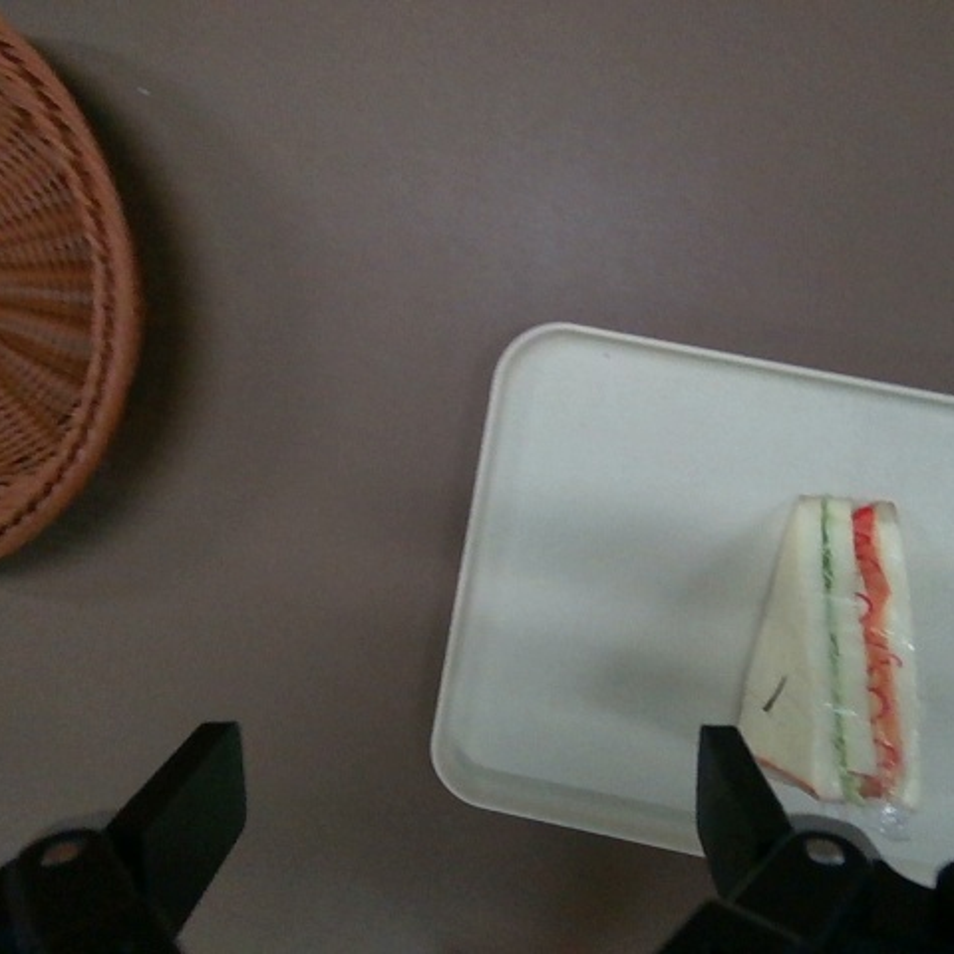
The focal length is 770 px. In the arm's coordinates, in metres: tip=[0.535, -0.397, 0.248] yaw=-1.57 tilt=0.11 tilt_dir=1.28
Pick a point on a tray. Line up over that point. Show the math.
Tray: pixel (644, 466)
Going straight down, the gripper lands at: (557, 525)
Offset right in the image ~ 0.045 m
Offset up in the image ~ 0.031 m
Image right, in the arm's axes = (cos(yaw), sin(yaw)) = (cos(-1.57), sin(-1.57)) = (0.001, -1.000)
Image up, in the arm's axes = (-sin(yaw), cos(yaw)) = (1.000, 0.001)
Move = offset right * image right + offset up * image up = 0.045 * (0.001, -1.000) + 0.031 * (1.000, 0.001) = (0.031, -0.045) m
Target = tip + move = (0.535, -0.397) + (0.031, -0.045) = (0.566, -0.442) m
Length of the move = sqrt(0.031**2 + (-0.045)**2) = 0.055 m
Lined up to begin with (within 0.02 m)? 0.055 >= 0.02, so no
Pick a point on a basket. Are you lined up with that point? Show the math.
Basket: pixel (14, 267)
Going straight down, the gripper lands at: (557, 525)
Offset right in the image ~ -0.277 m
Offset up in the image ~ 0.136 m
Image right, in the arm's axes = (cos(yaw), sin(yaw)) = (cos(-1.57), sin(-1.57)) = (0.001, -1.000)
Image up, in the arm's axes = (-sin(yaw), cos(yaw)) = (1.000, 0.001)
Move = offset right * image right + offset up * image up = -0.277 * (0.001, -1.000) + 0.136 * (1.000, 0.001) = (0.136, 0.277) m
Target = tip + move = (0.535, -0.397) + (0.136, 0.277) = (0.671, -0.120) m
Length of the move = sqrt(0.136**2 + 0.277**2) = 0.309 m
Lined up (within 0.02 m)? 0.309 >= 0.02, so no
